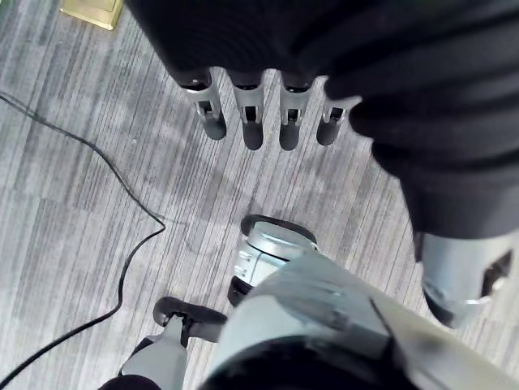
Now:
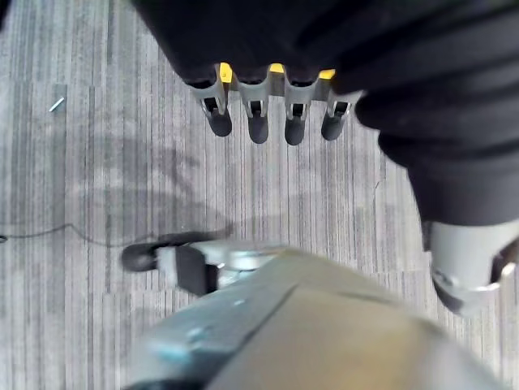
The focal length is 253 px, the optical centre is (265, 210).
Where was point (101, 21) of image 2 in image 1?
out of view
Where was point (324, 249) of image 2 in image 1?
hidden
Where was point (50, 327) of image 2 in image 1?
[186, 253]
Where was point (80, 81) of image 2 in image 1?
hidden
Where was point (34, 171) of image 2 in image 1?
hidden
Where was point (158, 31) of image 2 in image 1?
on the gripper
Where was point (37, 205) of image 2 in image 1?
[205, 144]
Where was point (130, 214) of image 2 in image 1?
[277, 177]
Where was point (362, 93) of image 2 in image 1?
on the gripper
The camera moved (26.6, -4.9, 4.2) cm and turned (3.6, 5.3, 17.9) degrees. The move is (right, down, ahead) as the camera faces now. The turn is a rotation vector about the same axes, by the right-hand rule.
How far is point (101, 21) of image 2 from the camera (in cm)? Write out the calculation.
In image 1: out of view, so can't triangulate
Estimated depth ≈ 58.3 cm
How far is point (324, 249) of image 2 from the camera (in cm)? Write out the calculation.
In image 1: hidden, so can't triangulate
Estimated depth ≈ 70.2 cm
